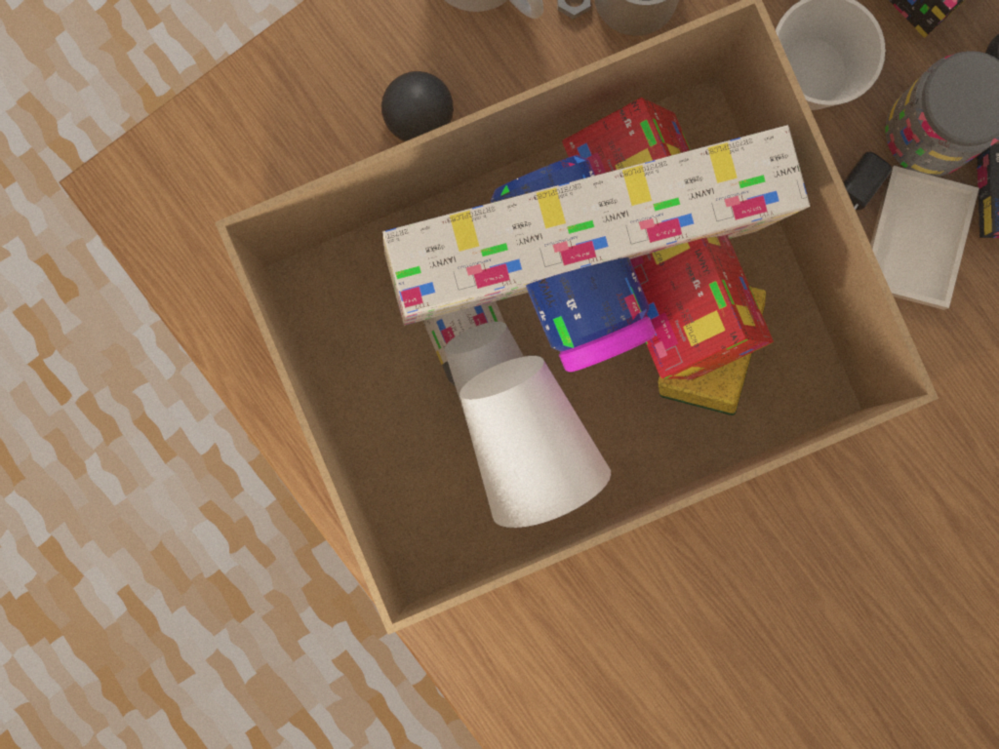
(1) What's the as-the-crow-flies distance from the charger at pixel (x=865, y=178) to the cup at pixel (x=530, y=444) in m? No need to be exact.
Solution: From the charger at pixel (x=865, y=178) to the cup at pixel (x=530, y=444) it is 0.4 m.
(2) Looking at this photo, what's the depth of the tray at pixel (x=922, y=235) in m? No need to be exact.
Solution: The depth of the tray at pixel (x=922, y=235) is 1.4 m.
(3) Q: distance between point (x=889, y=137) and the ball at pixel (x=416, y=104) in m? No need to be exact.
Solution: The segment joining point (x=889, y=137) and the ball at pixel (x=416, y=104) has a length of 0.4 m.
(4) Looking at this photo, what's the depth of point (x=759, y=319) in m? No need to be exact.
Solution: The picture puts point (x=759, y=319) at a depth of 1.3 m.
